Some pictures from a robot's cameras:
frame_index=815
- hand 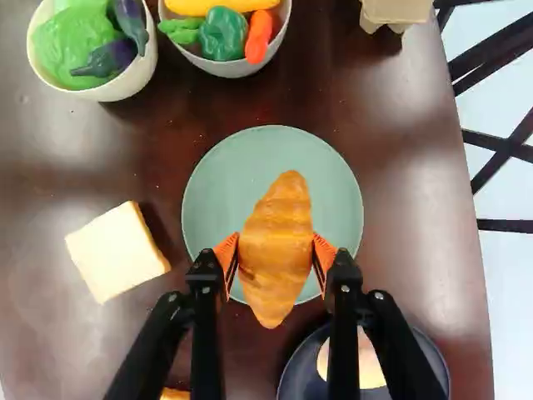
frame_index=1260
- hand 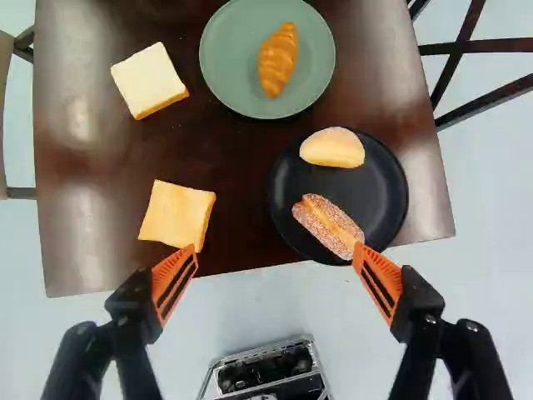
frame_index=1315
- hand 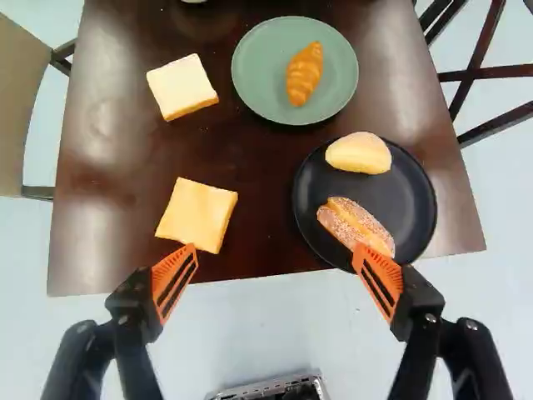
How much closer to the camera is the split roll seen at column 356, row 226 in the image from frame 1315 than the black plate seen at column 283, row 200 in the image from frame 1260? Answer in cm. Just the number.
7.4

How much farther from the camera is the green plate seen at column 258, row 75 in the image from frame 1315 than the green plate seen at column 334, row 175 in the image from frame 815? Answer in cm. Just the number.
11.8

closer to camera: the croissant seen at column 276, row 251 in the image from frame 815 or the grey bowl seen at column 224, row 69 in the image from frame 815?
croissant

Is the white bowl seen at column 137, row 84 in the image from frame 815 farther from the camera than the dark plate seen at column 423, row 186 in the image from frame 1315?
No

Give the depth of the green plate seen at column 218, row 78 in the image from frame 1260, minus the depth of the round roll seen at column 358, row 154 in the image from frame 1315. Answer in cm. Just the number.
5.4

